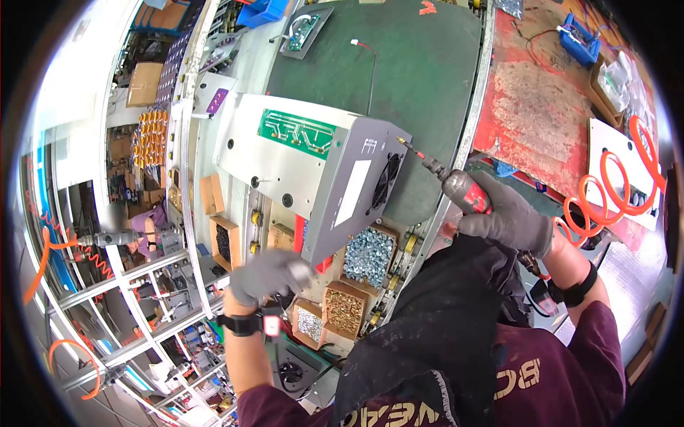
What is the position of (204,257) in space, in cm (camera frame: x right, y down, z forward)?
(-75.6, 21.0, 96.3)

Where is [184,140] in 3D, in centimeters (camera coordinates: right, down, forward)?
(-44.0, -20.7, 44.0)

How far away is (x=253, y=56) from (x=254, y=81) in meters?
0.124

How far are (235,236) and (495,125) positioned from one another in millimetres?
972

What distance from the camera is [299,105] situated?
0.354 metres

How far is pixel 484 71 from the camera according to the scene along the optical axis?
33.1cm

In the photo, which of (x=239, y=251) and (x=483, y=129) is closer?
(x=483, y=129)

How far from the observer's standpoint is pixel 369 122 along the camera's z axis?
0.727ft

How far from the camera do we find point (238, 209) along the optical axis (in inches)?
32.35

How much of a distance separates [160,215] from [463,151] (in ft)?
6.861

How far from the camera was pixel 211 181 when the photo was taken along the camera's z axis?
2.787ft

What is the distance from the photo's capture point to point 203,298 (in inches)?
28.10

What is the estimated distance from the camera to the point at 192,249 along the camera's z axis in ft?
1.978

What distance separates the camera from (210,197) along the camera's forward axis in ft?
2.922

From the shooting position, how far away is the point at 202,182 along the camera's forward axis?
2.896 feet

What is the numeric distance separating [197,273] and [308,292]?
45.7cm

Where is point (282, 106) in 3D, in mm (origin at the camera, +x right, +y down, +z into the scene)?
(-126, -216, 370)

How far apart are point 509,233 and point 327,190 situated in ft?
0.689

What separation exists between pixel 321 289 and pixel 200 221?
0.822m
